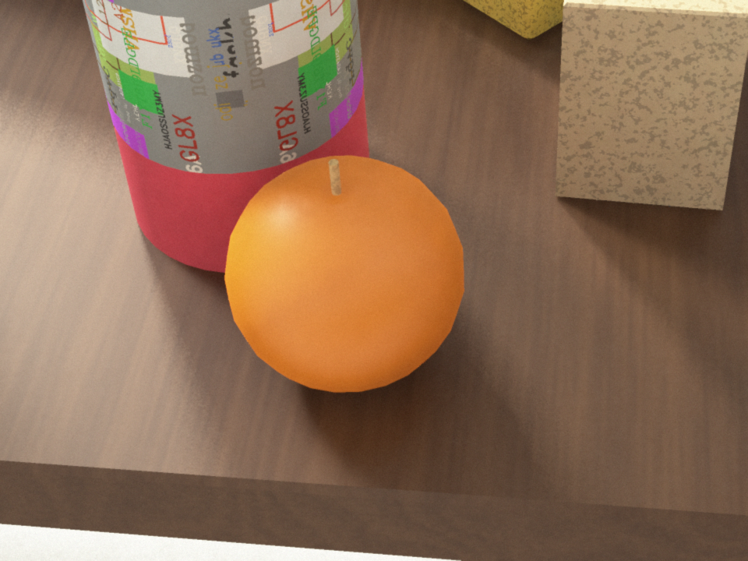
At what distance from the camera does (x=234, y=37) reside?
37.3cm

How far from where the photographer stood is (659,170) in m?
0.433

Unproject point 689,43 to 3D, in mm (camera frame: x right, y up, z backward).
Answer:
(87, 65, -398)

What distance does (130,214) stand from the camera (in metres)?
0.455

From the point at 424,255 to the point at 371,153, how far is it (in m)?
0.110

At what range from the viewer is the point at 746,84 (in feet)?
1.581

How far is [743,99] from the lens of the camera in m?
0.477

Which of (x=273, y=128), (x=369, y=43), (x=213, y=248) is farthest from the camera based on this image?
(x=369, y=43)

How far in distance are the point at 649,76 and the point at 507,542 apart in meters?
0.137

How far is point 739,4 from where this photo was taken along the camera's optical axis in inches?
15.44

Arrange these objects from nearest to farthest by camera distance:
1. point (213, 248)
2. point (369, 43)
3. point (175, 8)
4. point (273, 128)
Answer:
point (175, 8)
point (273, 128)
point (213, 248)
point (369, 43)

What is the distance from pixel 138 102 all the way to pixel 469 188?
4.44 inches

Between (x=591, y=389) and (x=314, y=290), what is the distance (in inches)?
3.43

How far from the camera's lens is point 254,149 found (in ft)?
1.314

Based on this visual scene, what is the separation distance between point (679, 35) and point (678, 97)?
2.1 cm

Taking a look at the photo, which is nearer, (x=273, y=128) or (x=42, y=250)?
(x=273, y=128)

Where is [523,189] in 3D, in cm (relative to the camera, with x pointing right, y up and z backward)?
(4.7, 2.8, -45.3)

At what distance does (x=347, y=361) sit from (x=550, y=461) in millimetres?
61

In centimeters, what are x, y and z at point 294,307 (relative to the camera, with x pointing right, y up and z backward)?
(-2.0, -0.7, -36.2)

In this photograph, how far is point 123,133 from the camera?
0.416 m

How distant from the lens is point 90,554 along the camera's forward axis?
1.360 meters

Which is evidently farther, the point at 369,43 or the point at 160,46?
the point at 369,43
